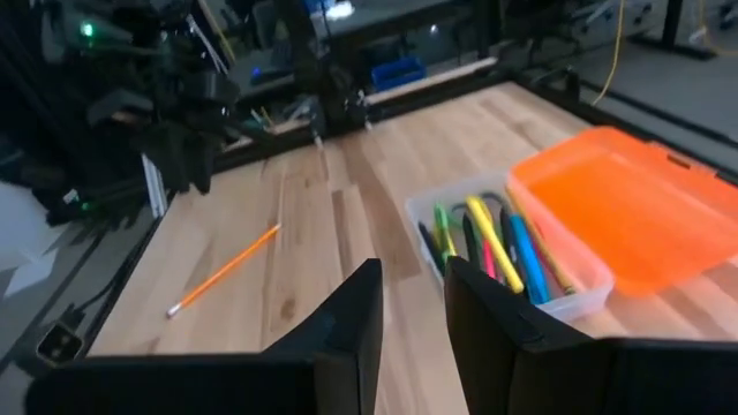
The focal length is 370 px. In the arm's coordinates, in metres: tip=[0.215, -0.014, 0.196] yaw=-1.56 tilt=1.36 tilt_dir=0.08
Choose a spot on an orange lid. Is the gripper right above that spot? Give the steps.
Orange lid: pixel (644, 203)
Where the gripper would land: below the image
Error right in the image ≈ 0.217 m
Error up in the image ≈ 0.240 m
Image right, in the arm's axes = (cos(yaw), sin(yaw)) = (cos(-1.56), sin(-1.56)) = (0.011, -1.000)
Image up, in the arm's axes = (-sin(yaw), cos(yaw)) = (1.000, 0.011)
Move = error right × image right + error up × image up = 0.217 × (0.011, -1.000) + 0.240 × (1.000, 0.011) = (0.242, -0.214) m
Goal = tip + move = (0.215, -0.014) + (0.242, -0.214) = (0.457, -0.228) m
Length of the move = √(0.242² + (-0.214)²) = 0.323 m
Lined up (within 0.02 m)? 0.323 ≥ 0.02, so no
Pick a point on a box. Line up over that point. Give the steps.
Box: pixel (585, 270)
Where the gripper would land: below the image
Error right in the image ≈ 0.127 m
Error up in the image ≈ 0.168 m
Image right, in the arm's axes = (cos(yaw), sin(yaw)) = (cos(-1.56), sin(-1.56)) = (0.011, -1.000)
Image up, in the arm's axes = (-sin(yaw), cos(yaw)) = (1.000, 0.011)
Move = error right × image right + error up × image up = 0.127 × (0.011, -1.000) + 0.168 × (1.000, 0.011) = (0.169, -0.125) m
Goal = tip + move = (0.215, -0.014) + (0.169, -0.125) = (0.384, -0.139) m
Length of the move = √(0.169² + (-0.125)²) = 0.210 m
Lined up to begin with (within 0.02 m)? 0.210 ≥ 0.02, so no
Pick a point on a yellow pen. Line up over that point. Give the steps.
Yellow pen: pixel (477, 208)
Where the gripper would land: below the image
Error right in the image ≈ 0.055 m
Error up in the image ≈ 0.266 m
Image right, in the arm's axes = (cos(yaw), sin(yaw)) = (cos(-1.56), sin(-1.56)) = (0.011, -1.000)
Image up, in the arm's axes = (-sin(yaw), cos(yaw)) = (1.000, 0.011)
Move = error right × image right + error up × image up = 0.055 × (0.011, -1.000) + 0.266 × (1.000, 0.011) = (0.267, -0.052) m
Goal = tip + move = (0.215, -0.014) + (0.267, -0.052) = (0.482, -0.066) m
Length of the move = √(0.267² + (-0.052)²) = 0.272 m
Lined up to begin with (within 0.02 m)? 0.272 ≥ 0.02, so no
